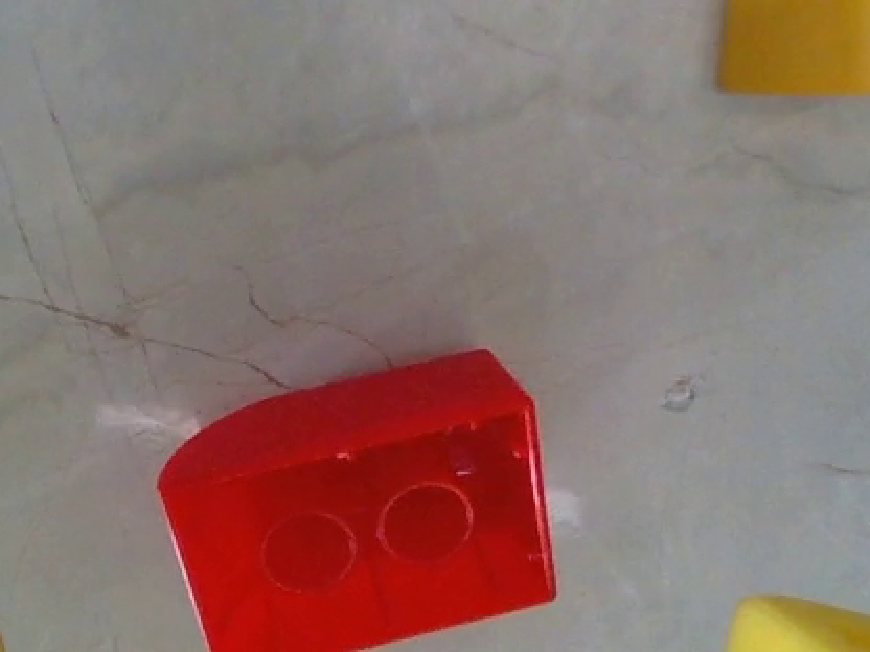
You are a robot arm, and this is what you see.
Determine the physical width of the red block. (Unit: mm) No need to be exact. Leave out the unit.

46

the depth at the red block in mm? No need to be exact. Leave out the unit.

105

